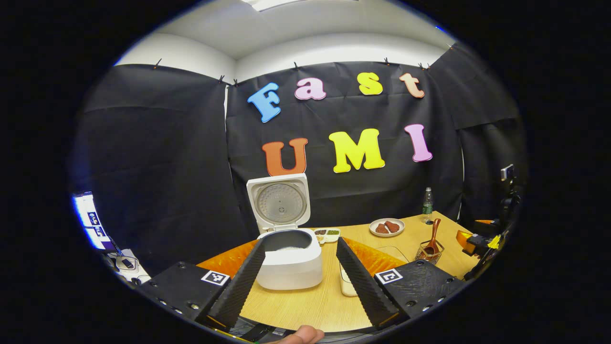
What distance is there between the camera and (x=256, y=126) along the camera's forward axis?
103.5 cm

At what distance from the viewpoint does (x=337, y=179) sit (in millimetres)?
968

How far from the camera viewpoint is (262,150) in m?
1.036

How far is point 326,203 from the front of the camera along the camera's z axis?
3.205ft

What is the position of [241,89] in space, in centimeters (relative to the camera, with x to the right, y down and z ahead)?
(-53.3, -81.8, 100.9)

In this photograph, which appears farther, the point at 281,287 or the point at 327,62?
the point at 327,62

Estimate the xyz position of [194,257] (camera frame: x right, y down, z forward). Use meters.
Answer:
(-0.695, 0.586, 0.619)

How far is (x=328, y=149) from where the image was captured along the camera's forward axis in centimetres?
97.8

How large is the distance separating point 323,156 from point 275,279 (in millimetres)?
836

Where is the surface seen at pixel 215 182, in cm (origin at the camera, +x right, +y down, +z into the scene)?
(-59.5, 5.7, 88.6)

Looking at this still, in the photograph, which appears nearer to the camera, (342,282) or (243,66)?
(342,282)

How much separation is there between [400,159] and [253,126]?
1074 mm

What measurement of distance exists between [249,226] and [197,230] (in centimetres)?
41.9

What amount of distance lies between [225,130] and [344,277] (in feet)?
4.000

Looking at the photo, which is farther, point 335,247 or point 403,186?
point 403,186

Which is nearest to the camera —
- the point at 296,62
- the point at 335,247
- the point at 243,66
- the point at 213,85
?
the point at 335,247

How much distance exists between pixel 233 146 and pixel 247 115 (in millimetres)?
291

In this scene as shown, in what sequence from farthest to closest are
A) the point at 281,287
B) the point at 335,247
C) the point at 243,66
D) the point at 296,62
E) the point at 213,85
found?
the point at 243,66 → the point at 296,62 → the point at 213,85 → the point at 335,247 → the point at 281,287

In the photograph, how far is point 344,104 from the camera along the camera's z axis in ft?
3.065

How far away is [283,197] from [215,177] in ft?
2.013

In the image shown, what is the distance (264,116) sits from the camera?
40.20 inches

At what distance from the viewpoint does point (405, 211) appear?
2.846ft

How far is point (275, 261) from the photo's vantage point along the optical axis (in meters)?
0.316
